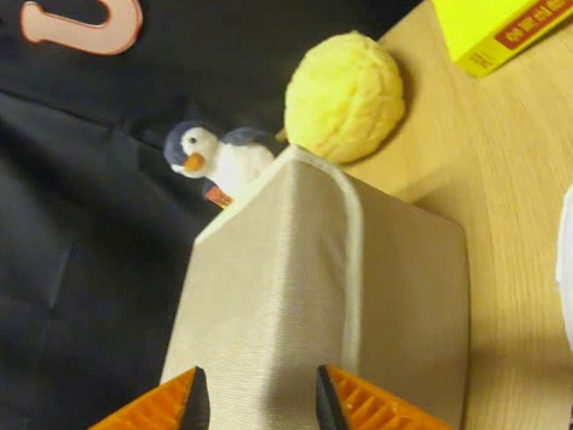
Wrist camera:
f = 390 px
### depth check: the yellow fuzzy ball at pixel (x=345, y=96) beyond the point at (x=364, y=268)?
yes

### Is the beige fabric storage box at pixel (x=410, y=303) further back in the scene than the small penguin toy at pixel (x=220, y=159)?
no

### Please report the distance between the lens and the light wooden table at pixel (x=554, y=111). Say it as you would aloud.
two hundred forty-six millimetres

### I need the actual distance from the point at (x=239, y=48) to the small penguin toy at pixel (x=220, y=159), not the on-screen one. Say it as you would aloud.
two hundred ninety-one millimetres

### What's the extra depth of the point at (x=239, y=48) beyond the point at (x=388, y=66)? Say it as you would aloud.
three hundred sixteen millimetres

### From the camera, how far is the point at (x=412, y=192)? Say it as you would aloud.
three hundred eighty millimetres

